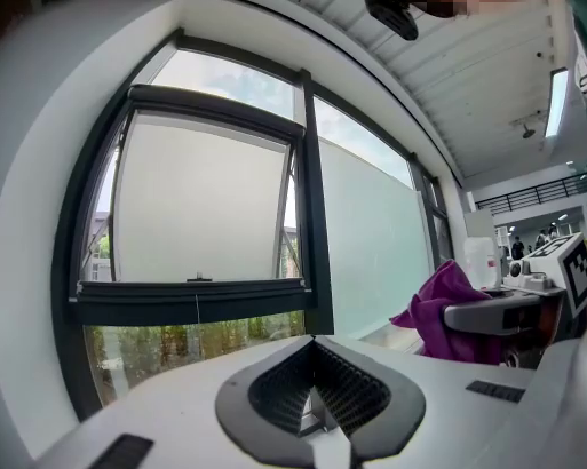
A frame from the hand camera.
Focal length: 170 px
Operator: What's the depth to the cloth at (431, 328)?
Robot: Maybe 4.6in.
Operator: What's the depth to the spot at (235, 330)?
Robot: Maybe 25.1in.
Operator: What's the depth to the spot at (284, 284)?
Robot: Maybe 25.1in.
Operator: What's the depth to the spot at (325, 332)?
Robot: Maybe 25.0in.
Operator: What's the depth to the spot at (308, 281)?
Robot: Maybe 27.1in.
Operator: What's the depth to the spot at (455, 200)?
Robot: Maybe 81.7in.
